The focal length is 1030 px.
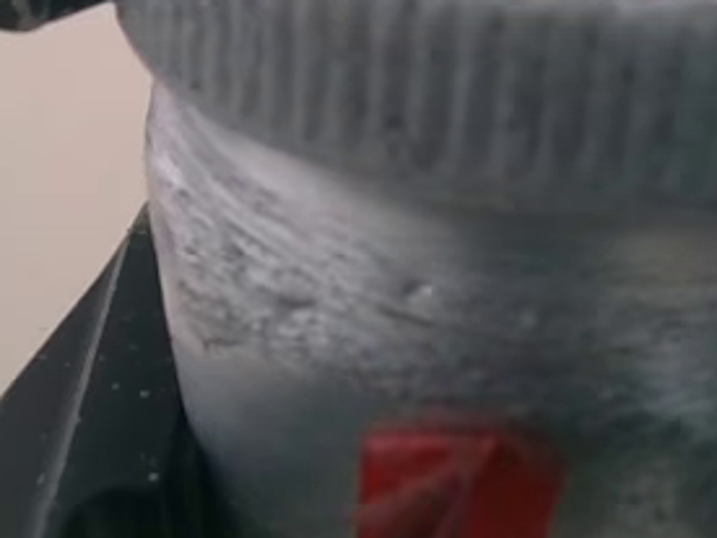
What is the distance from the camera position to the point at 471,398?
0.180ft

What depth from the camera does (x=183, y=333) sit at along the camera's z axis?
6.2cm

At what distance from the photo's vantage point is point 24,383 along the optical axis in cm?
6.6

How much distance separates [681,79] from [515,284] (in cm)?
1.3

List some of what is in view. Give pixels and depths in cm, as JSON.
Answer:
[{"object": "silvery-grey jar", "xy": [518, 367], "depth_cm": 5.4}]

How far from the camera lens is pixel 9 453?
6.2 cm

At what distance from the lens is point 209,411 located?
0.062 metres

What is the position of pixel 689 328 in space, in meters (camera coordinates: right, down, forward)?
(0.017, 0.003, 0.054)

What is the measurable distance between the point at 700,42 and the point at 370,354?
0.023 m

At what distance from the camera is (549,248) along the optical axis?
52 mm

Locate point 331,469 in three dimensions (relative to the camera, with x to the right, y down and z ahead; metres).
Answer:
(-0.002, 0.011, 0.059)

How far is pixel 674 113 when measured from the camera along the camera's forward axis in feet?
0.162

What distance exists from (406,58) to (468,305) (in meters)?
0.013

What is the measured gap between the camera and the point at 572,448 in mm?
56
